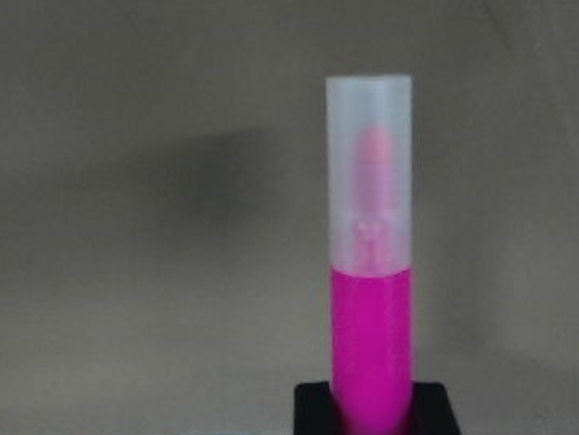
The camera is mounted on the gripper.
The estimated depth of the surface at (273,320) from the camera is 8 inches.
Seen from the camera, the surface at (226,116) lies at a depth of 7 inches.
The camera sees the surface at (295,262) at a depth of 8 inches.
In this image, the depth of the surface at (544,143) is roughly 7 inches.
